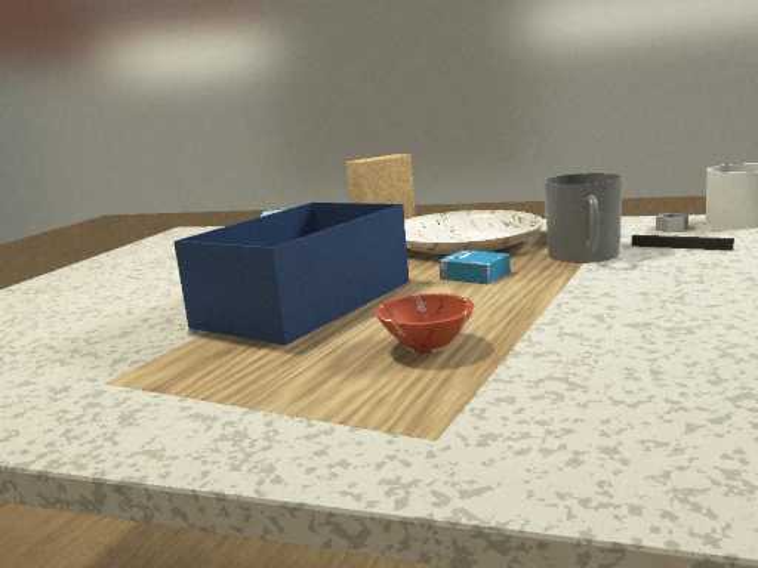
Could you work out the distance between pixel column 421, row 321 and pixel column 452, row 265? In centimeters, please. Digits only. 19
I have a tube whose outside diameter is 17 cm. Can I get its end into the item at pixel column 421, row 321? nope
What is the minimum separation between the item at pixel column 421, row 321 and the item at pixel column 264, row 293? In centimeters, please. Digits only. 8
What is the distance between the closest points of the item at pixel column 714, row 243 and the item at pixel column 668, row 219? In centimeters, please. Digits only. 8
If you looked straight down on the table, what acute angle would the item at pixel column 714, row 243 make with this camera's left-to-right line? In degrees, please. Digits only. 33
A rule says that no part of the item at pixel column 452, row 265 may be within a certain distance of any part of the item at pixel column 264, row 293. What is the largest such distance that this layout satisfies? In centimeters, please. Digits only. 4
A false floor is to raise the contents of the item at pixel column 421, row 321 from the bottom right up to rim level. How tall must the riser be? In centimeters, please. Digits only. 3
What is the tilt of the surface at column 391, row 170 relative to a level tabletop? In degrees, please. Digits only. 90
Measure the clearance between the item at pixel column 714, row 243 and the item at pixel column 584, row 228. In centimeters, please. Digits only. 3
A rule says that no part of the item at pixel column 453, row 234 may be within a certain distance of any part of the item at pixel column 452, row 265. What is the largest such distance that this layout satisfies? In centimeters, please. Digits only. 3
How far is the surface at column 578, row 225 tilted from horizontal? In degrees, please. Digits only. 88
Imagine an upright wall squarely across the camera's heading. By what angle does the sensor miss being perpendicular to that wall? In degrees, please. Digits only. 74
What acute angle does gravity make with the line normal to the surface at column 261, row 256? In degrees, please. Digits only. 90
